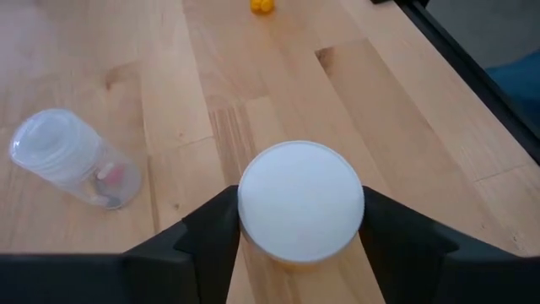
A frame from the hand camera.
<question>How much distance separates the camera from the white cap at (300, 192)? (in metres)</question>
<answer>0.093</answer>
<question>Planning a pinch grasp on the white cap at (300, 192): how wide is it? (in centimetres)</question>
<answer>4.2</answer>
